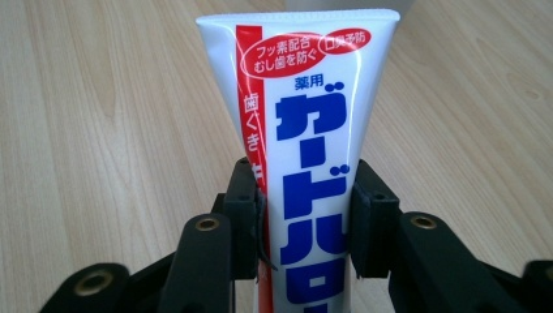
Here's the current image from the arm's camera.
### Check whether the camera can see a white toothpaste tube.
yes

